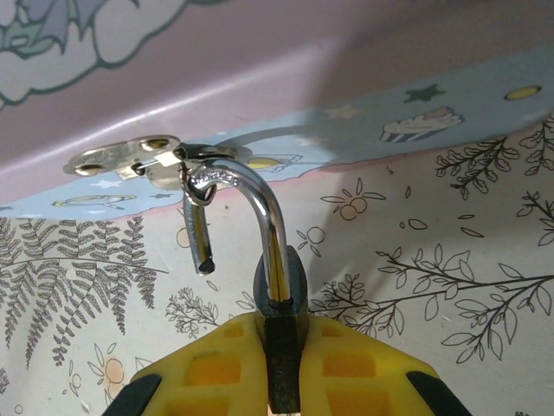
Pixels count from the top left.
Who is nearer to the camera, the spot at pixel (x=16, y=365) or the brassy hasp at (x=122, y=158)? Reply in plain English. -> Between the spot at pixel (x=16, y=365) and the brassy hasp at (x=122, y=158), the one closer to the camera is the brassy hasp at (x=122, y=158).
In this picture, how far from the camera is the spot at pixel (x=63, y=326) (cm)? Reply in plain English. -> Measured from the camera, the spot at pixel (x=63, y=326) is 15.5 cm away.
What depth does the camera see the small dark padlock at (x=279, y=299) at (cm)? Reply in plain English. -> From the viewpoint of this photo, the small dark padlock at (x=279, y=299) is 7.7 cm away.
